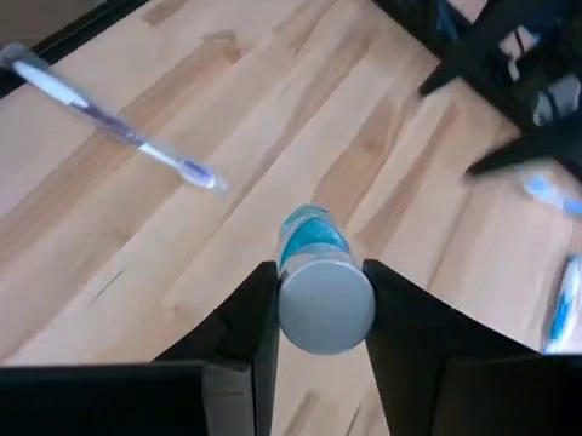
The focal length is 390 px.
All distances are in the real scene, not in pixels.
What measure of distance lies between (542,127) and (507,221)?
11.16 inches

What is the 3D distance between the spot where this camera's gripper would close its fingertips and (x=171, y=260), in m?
0.213

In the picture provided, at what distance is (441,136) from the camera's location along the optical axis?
44.3 cm

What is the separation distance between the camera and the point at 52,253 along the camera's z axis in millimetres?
271

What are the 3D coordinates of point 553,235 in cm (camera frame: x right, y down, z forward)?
(30.3, 2.0, 45.5)

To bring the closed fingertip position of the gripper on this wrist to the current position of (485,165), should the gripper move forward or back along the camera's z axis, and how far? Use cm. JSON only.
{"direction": "forward", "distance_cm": 7.5}

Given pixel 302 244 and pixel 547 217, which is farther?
pixel 547 217

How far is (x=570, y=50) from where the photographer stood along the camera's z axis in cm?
40.9

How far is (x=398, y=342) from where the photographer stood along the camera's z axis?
3.07 inches

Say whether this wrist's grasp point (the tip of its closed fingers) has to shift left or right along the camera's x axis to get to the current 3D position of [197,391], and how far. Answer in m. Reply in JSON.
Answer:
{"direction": "left", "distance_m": 0.018}

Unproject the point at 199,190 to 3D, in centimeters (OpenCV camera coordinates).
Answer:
(-7.5, -2.2, 32.3)

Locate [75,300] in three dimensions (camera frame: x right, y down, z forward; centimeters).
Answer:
(-14.6, 5.6, 26.7)

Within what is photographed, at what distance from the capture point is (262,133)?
0.361 metres

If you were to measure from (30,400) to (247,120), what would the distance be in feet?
1.127

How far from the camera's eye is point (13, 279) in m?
0.258

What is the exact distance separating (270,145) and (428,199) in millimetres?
173

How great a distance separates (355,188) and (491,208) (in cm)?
17.0

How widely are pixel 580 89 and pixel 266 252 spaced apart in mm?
398

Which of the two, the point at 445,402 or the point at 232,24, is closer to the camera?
the point at 445,402

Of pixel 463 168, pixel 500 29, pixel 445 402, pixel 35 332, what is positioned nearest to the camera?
pixel 445 402

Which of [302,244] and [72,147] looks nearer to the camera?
[302,244]

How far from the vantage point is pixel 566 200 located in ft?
1.567

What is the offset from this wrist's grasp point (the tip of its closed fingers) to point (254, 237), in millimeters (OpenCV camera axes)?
(-40, -1, 218)

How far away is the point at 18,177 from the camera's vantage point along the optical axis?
277 millimetres

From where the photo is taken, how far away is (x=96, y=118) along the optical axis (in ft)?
1.001

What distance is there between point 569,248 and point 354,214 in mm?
282

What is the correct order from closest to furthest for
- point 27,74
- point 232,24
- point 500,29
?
point 500,29 → point 27,74 → point 232,24
